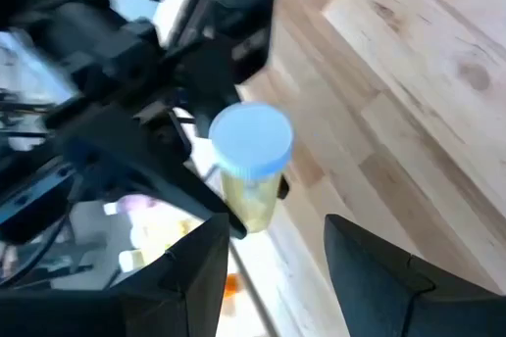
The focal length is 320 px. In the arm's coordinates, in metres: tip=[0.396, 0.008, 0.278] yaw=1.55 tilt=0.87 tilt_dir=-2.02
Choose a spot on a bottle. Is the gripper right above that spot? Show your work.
Bottle: at (253, 186)
Where the gripper would land: (485, 188)
Offset right in the image ≈ -0.007 m
Offset up in the image ≈ 0.015 m
Image right, in the arm's axes = (cos(yaw), sin(yaw)) = (cos(1.55), sin(1.55)) = (0.021, 1.000)
Image up, in the arm's axes = (-sin(yaw), cos(yaw)) = (-1.000, 0.021)
Move = offset right × image right + offset up × image up = -0.007 × (0.021, 1.000) + 0.015 × (-1.000, 0.021) = (-0.015, -0.007) m
New position = tip + move = (0.396, 0.008) + (-0.015, -0.007) = (0.381, 0.001) m
Distance to move = √((-0.015)² + (-0.007)²) = 0.017 m
Lined up (within 0.02 m)? 0.017 < 0.02, so yes
